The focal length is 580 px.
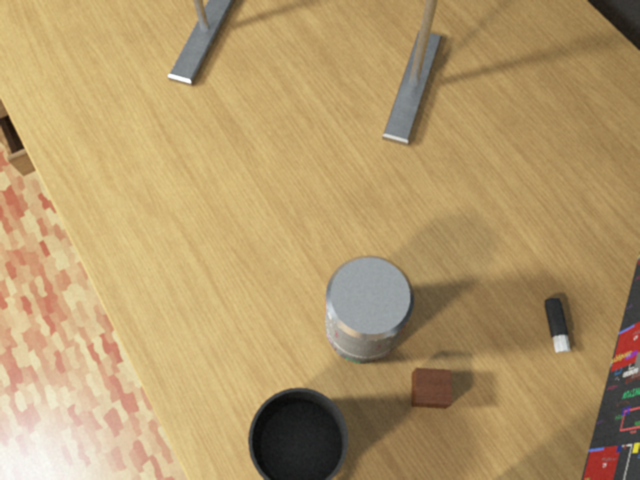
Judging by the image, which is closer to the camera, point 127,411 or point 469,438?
point 469,438

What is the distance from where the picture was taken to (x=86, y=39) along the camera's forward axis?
730mm

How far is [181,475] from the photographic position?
1.171 m

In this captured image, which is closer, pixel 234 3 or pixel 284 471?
pixel 284 471

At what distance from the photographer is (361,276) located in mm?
490

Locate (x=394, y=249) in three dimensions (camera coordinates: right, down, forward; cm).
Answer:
(7.9, 1.0, 61.8)

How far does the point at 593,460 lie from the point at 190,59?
1.977ft

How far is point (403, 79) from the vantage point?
68.8 cm

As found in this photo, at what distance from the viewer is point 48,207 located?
1404 mm

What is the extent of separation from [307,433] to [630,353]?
1.002 ft

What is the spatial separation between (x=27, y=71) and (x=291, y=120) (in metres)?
0.331

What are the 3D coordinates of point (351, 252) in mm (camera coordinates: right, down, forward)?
(33, 13, 617)

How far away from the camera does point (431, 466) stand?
53.5cm

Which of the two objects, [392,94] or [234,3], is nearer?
[392,94]

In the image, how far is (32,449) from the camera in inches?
46.95

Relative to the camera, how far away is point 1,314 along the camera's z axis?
1303 mm

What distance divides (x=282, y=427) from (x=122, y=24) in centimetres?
53.3
